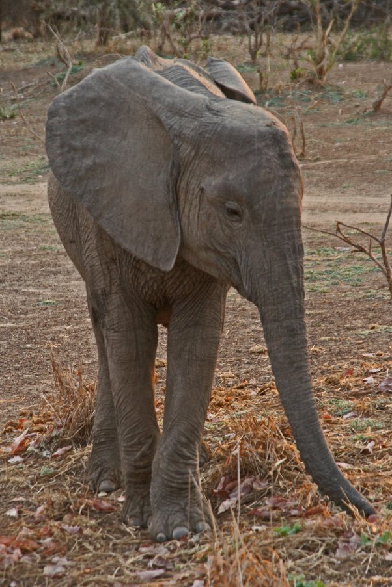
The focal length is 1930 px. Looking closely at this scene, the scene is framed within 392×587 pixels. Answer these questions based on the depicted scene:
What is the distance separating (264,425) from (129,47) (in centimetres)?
3213

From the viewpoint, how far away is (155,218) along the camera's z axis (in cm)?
817

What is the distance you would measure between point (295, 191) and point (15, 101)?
30047 mm

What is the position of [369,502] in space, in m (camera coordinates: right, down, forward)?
(0.77, 0.93, 8.55)

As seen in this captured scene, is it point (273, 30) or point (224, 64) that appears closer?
point (224, 64)

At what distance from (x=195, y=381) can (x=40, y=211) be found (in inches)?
675

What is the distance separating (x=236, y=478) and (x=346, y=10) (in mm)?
38754

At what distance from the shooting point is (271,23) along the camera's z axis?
45071 mm

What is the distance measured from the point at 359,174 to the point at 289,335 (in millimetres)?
20115

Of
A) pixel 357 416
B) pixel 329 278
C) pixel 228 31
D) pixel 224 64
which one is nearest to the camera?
pixel 224 64

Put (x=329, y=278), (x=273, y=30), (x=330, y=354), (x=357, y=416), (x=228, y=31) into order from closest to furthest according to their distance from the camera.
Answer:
(x=357, y=416), (x=330, y=354), (x=329, y=278), (x=273, y=30), (x=228, y=31)

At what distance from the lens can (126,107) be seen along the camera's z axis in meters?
8.54

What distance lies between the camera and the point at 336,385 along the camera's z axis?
13.2 m

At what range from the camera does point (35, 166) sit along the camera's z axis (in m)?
30.3

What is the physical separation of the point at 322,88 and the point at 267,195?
2785cm

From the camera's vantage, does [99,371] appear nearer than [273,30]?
Yes

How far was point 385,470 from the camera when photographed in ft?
33.0

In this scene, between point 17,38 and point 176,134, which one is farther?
point 17,38

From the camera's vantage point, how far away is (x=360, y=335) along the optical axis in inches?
623

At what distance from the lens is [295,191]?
756cm

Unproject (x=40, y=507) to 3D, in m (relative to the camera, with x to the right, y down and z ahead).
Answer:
(-0.79, 1.09, 9.79)

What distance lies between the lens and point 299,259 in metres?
7.51

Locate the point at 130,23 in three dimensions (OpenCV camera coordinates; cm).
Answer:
(-146, -606, 4322)
